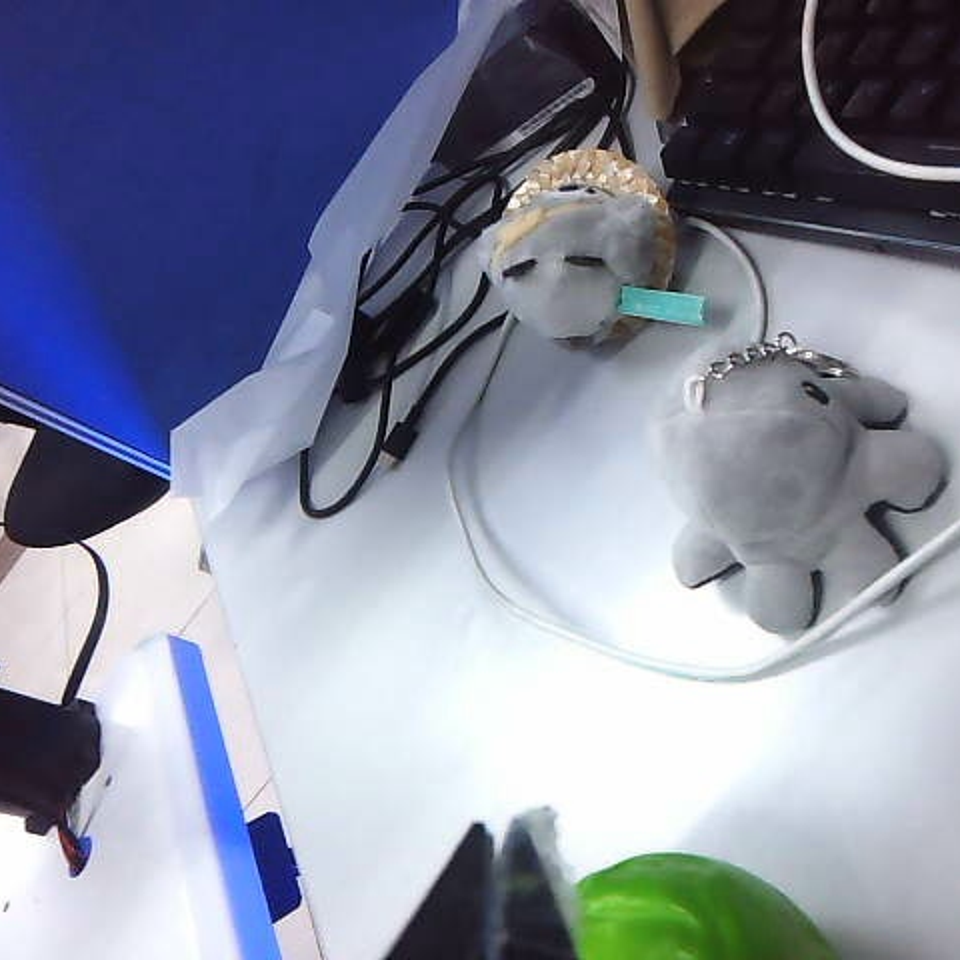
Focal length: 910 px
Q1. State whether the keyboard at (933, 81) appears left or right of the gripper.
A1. Right

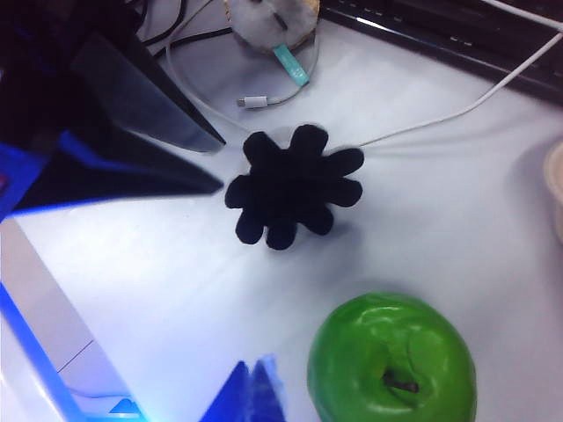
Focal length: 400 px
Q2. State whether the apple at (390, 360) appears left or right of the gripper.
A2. Right

